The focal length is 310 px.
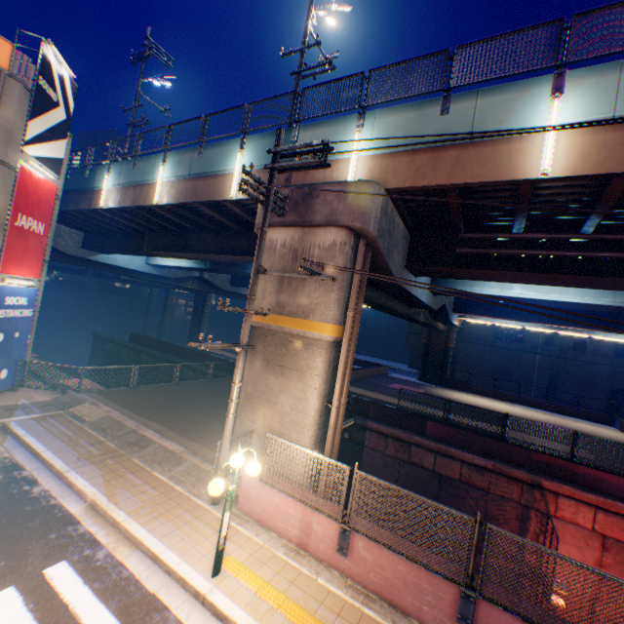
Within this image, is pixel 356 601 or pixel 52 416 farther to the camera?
pixel 52 416

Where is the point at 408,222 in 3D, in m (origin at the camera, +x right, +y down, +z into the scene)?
(3.46, -3.21, 11.24)

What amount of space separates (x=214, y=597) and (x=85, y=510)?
4.08m

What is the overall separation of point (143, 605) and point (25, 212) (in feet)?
46.3

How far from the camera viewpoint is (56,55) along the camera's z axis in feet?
40.8

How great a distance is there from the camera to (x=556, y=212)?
9086 mm

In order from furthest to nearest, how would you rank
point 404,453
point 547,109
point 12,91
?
point 404,453, point 12,91, point 547,109

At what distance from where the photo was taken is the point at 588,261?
9461mm

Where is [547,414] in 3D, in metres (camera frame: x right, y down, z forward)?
(21.60, 9.44, 28.62)

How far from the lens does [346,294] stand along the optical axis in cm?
915

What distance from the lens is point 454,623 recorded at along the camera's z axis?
5434 mm

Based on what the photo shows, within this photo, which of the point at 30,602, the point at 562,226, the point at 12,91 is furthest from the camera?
the point at 12,91

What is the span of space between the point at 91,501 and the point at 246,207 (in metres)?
11.4

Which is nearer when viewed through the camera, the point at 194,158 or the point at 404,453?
the point at 194,158

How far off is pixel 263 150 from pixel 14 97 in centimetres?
877

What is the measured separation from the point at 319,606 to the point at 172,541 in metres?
3.27

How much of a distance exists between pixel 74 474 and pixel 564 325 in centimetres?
2878

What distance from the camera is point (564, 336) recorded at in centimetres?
4116

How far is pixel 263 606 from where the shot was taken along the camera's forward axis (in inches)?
216

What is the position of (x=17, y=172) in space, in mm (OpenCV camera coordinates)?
(-10923, -5182, 11555)

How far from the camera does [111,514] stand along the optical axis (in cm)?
712

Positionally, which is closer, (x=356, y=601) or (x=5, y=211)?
(x=356, y=601)

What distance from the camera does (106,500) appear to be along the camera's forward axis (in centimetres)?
752
